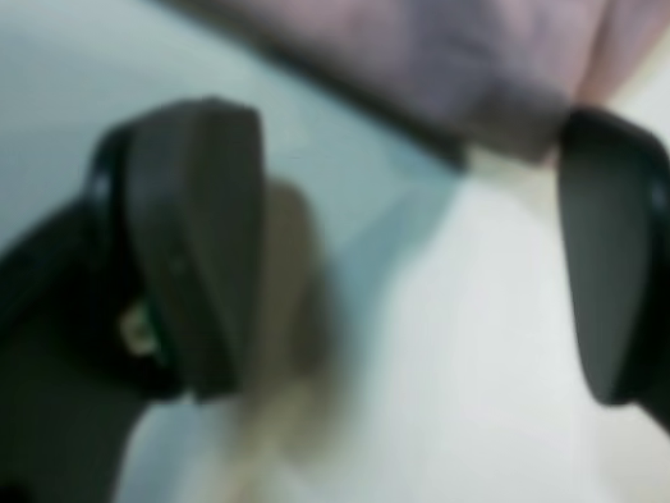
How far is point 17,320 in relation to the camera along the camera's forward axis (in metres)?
0.07

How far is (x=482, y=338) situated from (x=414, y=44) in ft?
0.19

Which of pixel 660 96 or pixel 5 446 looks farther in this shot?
pixel 660 96

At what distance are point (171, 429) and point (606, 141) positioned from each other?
0.09 meters

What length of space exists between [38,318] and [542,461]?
0.10 metres

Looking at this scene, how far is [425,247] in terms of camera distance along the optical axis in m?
0.13

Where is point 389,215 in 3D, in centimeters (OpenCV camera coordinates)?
(1.1, -0.7, 13.2)

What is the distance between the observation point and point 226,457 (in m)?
0.13

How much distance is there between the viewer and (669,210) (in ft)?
0.25

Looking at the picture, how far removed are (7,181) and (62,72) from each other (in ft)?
0.07

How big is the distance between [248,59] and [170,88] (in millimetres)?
14

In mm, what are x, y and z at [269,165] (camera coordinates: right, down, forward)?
(-11, -16, 128)

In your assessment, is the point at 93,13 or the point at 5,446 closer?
the point at 5,446

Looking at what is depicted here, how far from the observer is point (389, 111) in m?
0.13

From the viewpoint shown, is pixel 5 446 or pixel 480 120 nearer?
pixel 5 446

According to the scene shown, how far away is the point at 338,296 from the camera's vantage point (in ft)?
0.43

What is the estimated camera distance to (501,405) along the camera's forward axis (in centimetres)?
13.9

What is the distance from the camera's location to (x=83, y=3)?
121 mm

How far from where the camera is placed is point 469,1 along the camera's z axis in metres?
0.12

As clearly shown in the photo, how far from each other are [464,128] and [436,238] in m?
0.02

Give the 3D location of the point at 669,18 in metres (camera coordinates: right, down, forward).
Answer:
(0.066, -0.046, 0.129)
